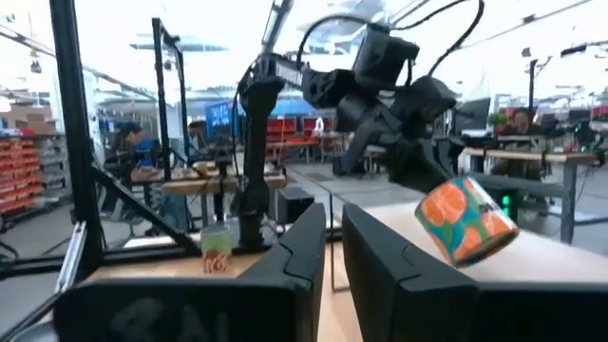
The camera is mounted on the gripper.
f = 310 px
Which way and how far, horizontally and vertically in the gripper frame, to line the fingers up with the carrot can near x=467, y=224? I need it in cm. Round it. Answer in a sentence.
The sideways and vertical offset from the gripper's axis to the carrot can near x=467, y=224 is 12cm right and 7cm down.

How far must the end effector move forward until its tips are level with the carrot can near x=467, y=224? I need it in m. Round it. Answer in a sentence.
The axial distance from the jaws to the carrot can near x=467, y=224 is 0.12m.

